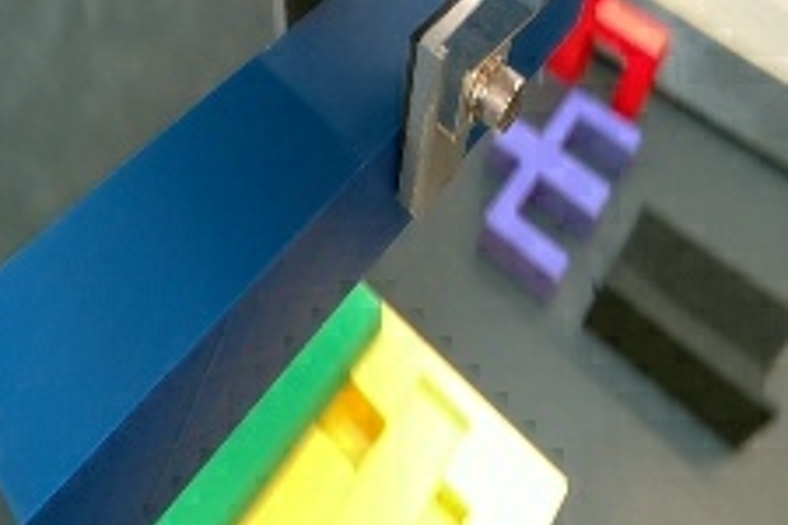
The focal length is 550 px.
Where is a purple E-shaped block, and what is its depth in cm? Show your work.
Pixel: (548, 173)
Edges: (498, 260), (593, 100)
Apparent size = sqrt((593 - 498)^2 + (260 - 100)^2) = 186 px
Real size ≈ 15.5 cm
Depth = focal length * real size / apparent size = 550 * 15.5 / 186 = 45.8 cm
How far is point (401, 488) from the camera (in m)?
0.331
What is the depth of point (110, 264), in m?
0.120
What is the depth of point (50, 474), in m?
0.099
